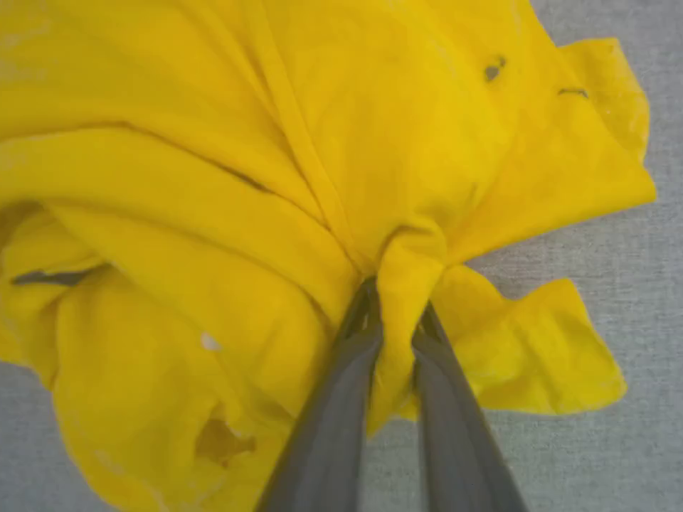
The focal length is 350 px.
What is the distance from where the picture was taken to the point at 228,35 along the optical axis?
0.336ft

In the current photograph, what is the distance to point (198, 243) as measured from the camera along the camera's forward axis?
75 mm

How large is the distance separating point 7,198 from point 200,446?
0.216 feet

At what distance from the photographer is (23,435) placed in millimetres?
129

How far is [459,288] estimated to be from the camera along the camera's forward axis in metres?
0.100

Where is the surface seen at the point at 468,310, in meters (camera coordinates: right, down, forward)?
(0.037, 0.016, 0.098)

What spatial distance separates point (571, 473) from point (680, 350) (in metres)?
0.053

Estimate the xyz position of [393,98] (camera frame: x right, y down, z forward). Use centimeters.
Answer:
(1.3, -3.8, 8.3)

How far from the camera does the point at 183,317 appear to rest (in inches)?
3.16

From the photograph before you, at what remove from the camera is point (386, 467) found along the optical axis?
4.33 inches

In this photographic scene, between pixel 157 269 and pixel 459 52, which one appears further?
pixel 459 52

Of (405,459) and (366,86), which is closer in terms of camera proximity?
(366,86)

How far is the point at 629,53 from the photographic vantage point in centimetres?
10.4

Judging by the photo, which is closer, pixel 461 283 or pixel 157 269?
pixel 157 269

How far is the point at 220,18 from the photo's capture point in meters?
0.104

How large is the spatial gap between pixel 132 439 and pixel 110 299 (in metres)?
0.031

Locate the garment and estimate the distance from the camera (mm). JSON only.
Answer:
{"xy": [207, 178], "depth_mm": 79}

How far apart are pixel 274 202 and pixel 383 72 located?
0.136 feet
